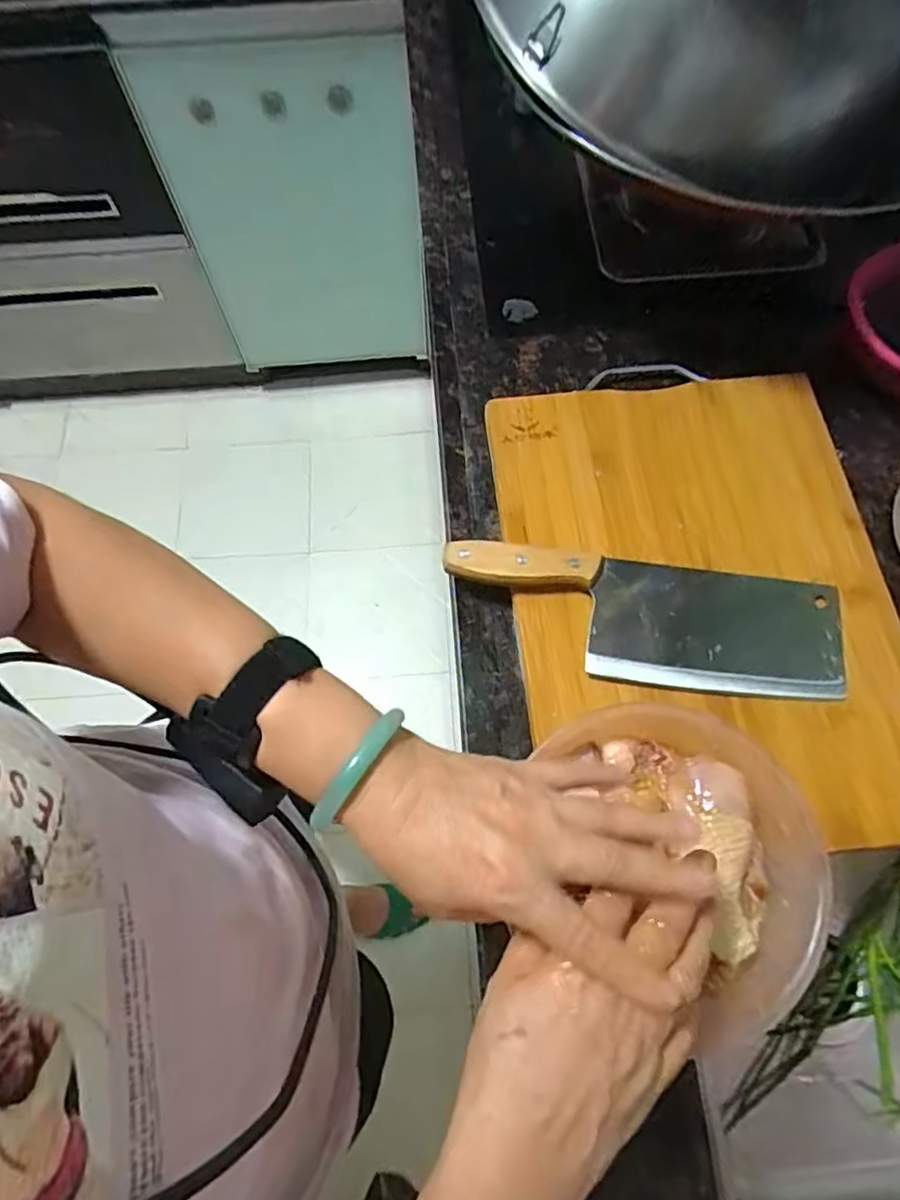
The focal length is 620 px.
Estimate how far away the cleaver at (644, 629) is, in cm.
47.5
